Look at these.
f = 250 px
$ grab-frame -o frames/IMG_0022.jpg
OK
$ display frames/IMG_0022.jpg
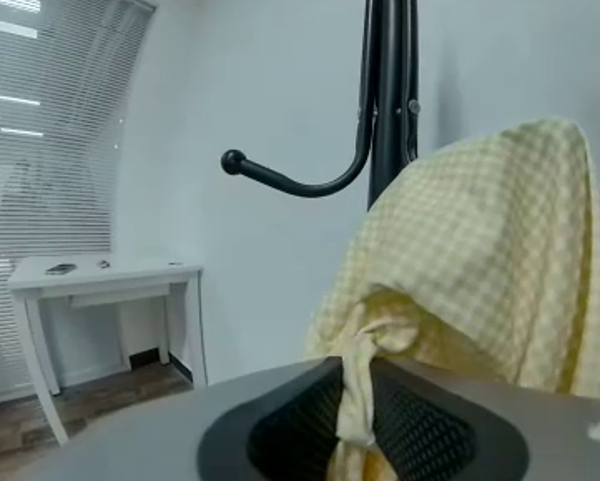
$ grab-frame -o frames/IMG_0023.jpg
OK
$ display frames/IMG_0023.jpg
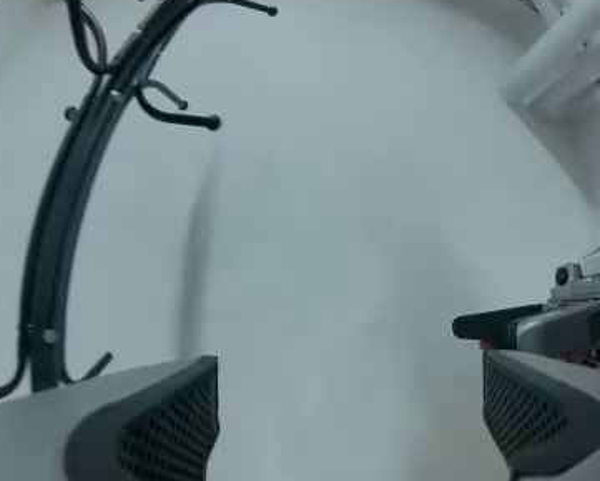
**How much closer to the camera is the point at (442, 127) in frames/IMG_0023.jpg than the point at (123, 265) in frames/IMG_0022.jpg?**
36.4 centimetres.

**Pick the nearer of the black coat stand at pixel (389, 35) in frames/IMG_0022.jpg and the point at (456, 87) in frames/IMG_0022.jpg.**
The black coat stand at pixel (389, 35) in frames/IMG_0022.jpg.

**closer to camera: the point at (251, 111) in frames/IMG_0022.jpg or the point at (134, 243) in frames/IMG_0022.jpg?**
The point at (251, 111) in frames/IMG_0022.jpg.

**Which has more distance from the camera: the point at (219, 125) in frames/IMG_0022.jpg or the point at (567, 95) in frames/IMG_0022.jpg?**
The point at (219, 125) in frames/IMG_0022.jpg.

